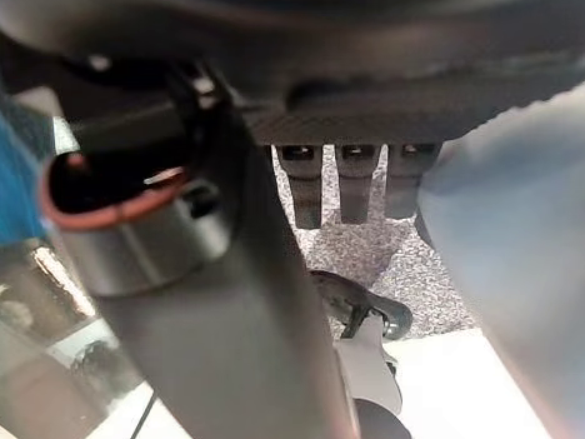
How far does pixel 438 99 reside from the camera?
60mm

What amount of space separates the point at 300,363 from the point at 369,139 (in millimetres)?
52

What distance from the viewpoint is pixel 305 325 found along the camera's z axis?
83 millimetres

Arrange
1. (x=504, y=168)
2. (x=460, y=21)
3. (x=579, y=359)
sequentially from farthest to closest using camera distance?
(x=504, y=168) > (x=579, y=359) > (x=460, y=21)

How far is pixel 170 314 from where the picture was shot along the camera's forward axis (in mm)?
71

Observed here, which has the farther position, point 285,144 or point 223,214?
point 285,144

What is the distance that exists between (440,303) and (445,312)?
19 mm

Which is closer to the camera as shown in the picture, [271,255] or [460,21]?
[460,21]

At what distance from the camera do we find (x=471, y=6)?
0.047m

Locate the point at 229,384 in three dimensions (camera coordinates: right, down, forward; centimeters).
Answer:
(-1.3, 3.5, 8.0)

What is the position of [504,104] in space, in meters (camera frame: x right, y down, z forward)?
(0.034, -0.018, 0.059)

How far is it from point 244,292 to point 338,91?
0.126 ft

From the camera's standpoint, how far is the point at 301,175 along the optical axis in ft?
0.401

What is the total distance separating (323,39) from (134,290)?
0.166 ft

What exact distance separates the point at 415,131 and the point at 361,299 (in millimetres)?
581

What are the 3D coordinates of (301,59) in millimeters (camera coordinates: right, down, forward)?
(1, -22, 55)

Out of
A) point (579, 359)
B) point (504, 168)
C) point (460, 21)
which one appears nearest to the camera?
point (460, 21)

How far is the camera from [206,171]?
61 millimetres

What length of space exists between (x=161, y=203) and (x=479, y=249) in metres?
0.086

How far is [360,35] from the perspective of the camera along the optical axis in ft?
0.168

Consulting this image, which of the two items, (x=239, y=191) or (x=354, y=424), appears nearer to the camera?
(x=239, y=191)

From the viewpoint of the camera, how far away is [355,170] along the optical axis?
0.389 feet

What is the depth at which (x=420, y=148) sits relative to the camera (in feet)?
0.344
